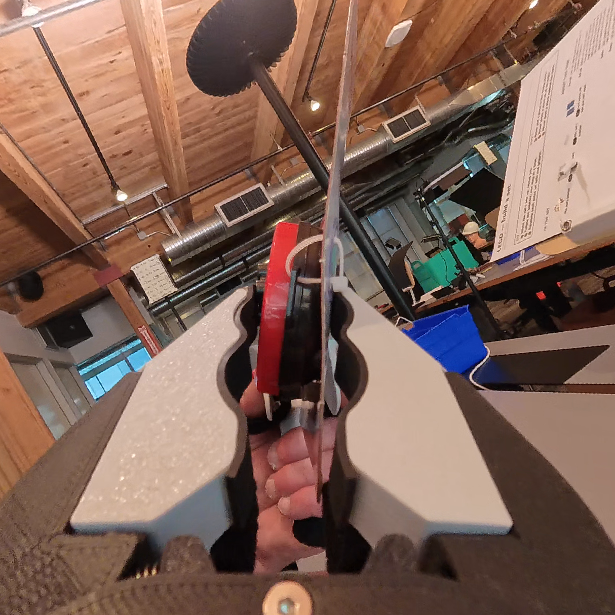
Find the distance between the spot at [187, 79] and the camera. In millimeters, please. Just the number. 3723
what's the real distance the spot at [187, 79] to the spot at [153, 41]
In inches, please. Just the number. 43.4
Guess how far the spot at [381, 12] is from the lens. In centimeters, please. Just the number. 421.8
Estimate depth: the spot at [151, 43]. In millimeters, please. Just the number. 2679
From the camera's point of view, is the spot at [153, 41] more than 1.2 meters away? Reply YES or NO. YES
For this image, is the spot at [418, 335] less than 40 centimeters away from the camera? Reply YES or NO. NO
